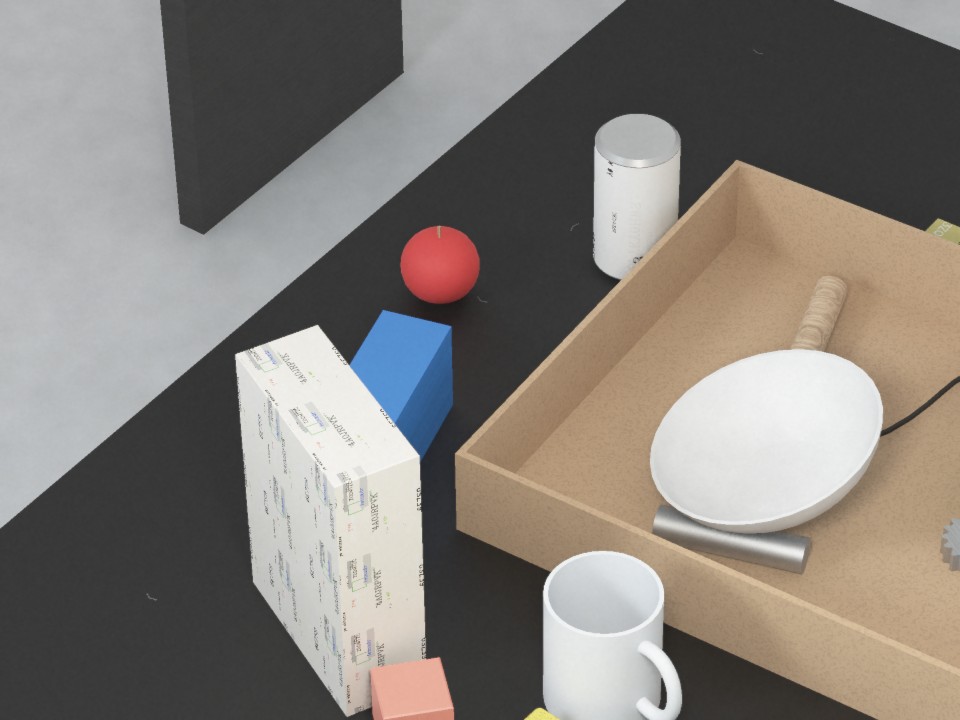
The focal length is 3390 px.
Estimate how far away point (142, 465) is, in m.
2.51
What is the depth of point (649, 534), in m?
2.35
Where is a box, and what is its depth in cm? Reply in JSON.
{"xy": [331, 513], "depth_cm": 220.1}
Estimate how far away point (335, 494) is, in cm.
218.2
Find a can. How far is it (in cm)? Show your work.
Pixel: (633, 189)
Edge pixels: (633, 266), (638, 114)
Apparent size = sqrt((638 - 633)**2 + (266 - 114)**2) = 152 px
Physical size ~ 11.9 cm
Depth = focal length * physical size / apparent size = 3390 * 11.9 / 152 = 265.4 cm
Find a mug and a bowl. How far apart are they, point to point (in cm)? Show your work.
Mug: pixel (606, 641), depth ~ 224.3 cm
Bowl: pixel (768, 441), depth ~ 246.4 cm
Difference across the image ~ 17.9 cm
Depth difference = 246.4 - 224.3 = 22.1 cm
Distance = sqrt(difference across the image**2 + depth difference**2) = sqrt(17.9**2 + 22.1**2) = 28.4 cm
